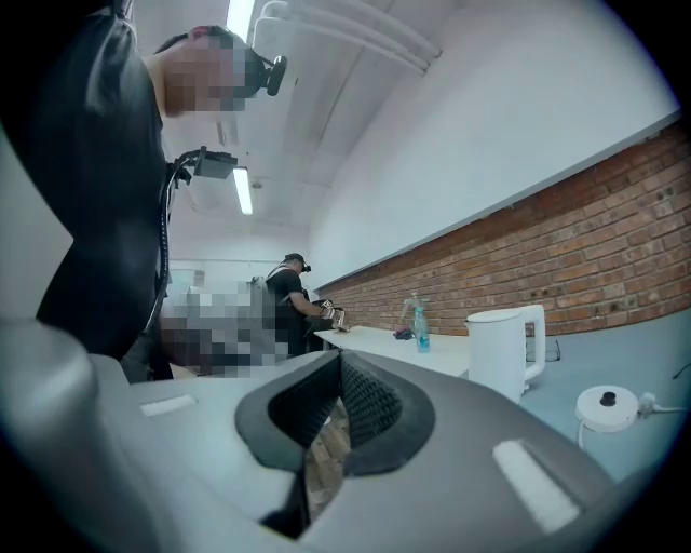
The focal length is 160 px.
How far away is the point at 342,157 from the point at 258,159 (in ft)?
4.26

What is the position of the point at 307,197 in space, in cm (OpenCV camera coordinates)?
(-70.3, -142.7, 305.9)

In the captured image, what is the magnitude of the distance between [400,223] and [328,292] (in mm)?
2234

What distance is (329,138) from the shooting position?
1.85 meters

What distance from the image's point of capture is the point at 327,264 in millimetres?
2784

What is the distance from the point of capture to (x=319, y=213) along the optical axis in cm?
338.4

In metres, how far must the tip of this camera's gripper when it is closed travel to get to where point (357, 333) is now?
1.48

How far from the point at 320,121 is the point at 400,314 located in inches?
94.01

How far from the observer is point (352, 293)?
2.24 m

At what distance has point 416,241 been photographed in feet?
3.54

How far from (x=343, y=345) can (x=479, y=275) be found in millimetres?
965

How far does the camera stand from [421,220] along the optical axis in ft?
3.38

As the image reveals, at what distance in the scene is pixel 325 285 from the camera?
3.05 meters

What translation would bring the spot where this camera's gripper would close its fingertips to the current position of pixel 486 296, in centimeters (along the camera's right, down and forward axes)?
(81.2, 10.3, 62.5)

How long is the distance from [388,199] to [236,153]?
2.35m

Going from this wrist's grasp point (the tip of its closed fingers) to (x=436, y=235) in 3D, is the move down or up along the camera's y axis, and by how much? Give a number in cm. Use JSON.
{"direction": "up", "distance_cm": 27.1}

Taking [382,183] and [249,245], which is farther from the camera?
[249,245]

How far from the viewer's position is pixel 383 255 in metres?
1.41

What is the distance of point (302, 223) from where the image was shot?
158.81 inches

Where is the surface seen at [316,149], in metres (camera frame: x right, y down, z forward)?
(-0.368, -1.720, 2.035)

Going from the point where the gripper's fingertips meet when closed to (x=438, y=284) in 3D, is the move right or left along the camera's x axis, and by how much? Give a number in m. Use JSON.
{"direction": "right", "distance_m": 0.679}

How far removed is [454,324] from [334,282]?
6.529ft

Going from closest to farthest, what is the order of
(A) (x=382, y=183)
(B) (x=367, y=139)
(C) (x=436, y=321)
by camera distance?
(C) (x=436, y=321) < (A) (x=382, y=183) < (B) (x=367, y=139)

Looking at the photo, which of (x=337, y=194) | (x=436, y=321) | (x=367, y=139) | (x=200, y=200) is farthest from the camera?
(x=200, y=200)

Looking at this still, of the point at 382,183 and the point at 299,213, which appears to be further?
the point at 299,213

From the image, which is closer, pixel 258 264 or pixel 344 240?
pixel 344 240

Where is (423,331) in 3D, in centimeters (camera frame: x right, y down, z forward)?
(40.3, 31.0, 73.1)
